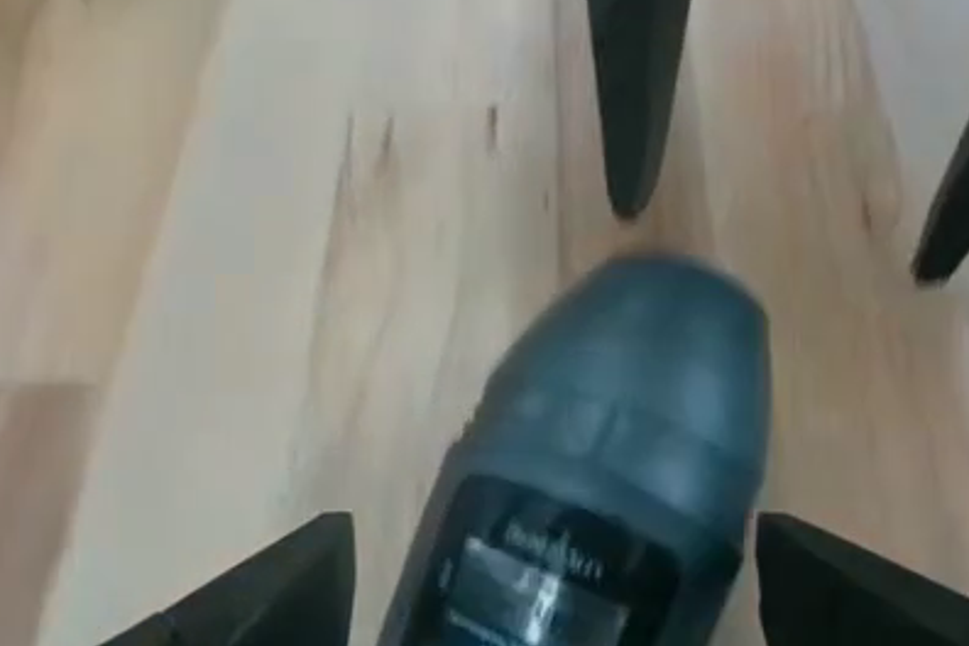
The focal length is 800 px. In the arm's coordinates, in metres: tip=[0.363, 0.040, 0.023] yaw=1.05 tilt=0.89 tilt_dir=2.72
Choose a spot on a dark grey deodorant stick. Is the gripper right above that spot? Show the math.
Dark grey deodorant stick: at (561, 571)
Spot straight below the gripper: (568, 546)
Error right in the picture ≈ -0.001 m
Error up in the picture ≈ -0.005 m
Picture right, in the arm's axes = (cos(yaw), sin(yaw)) = (cos(1.05), sin(1.05)) = (0.498, 0.867)
Picture up, in the arm's axes = (-sin(yaw), cos(yaw)) = (-0.867, 0.498)
Move = error right × picture right + error up × picture up = -0.001 × (0.498, 0.867) + (-0.005) × (-0.867, 0.498) = (0.004, -0.003) m
Target = tip + move = (0.363, 0.040) + (0.004, -0.003) = (0.367, 0.037) m
Distance to move = √(0.004² + (-0.003)²) = 0.005 m
Lined up (within 0.02 m)? 0.005 < 0.02, so yes
